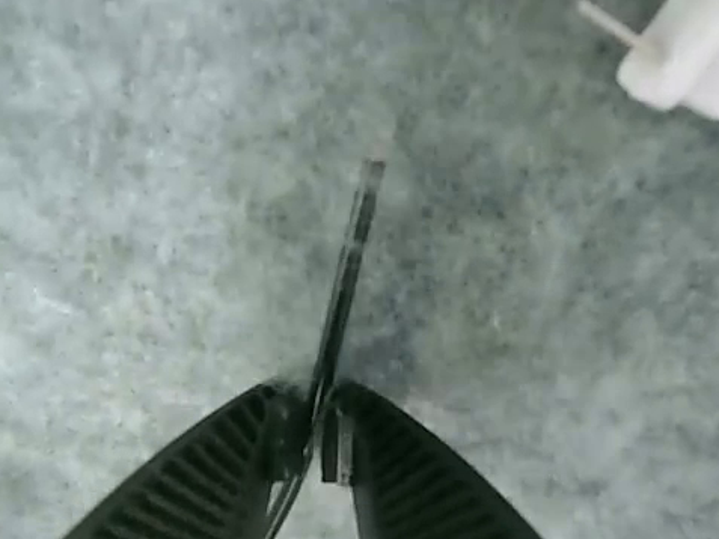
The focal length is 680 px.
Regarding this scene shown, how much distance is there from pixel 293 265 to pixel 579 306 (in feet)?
0.17

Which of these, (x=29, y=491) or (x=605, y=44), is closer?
(x=605, y=44)

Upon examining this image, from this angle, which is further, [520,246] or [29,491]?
[29,491]

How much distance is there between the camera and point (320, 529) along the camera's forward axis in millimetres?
138

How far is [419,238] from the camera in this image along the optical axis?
11.6 cm

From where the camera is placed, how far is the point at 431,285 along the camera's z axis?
0.12 meters

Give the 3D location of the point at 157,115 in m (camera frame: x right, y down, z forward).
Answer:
(-0.033, -0.025, 0.113)

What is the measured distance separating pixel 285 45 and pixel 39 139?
0.148 ft

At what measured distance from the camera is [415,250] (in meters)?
0.12

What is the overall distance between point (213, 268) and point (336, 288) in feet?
0.07

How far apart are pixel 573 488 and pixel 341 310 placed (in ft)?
0.19

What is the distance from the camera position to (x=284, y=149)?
113 mm

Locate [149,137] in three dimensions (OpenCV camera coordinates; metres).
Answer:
(-0.035, -0.022, 0.115)

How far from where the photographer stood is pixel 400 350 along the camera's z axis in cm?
12.2

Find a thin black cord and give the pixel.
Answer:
(354, 250)

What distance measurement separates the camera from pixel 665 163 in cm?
10.9

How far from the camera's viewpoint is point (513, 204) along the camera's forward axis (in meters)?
0.11

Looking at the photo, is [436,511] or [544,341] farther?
[544,341]
